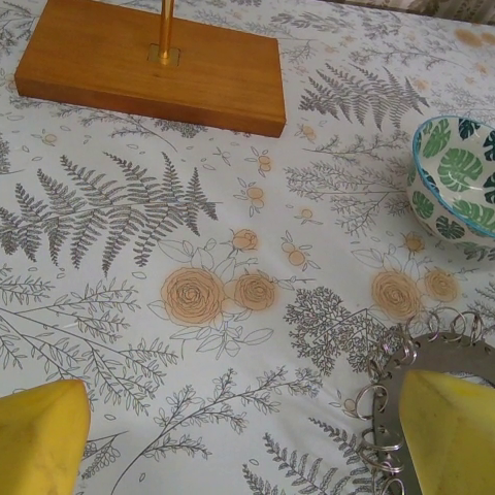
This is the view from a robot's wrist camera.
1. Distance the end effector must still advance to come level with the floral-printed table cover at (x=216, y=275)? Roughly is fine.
~16cm
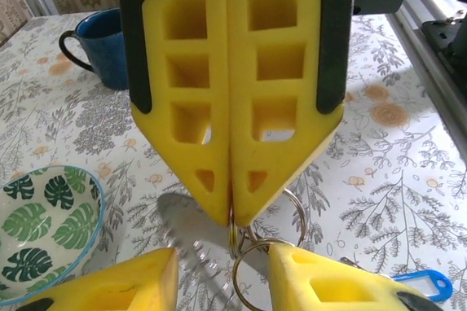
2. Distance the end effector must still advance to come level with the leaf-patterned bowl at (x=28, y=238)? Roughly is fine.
~16cm
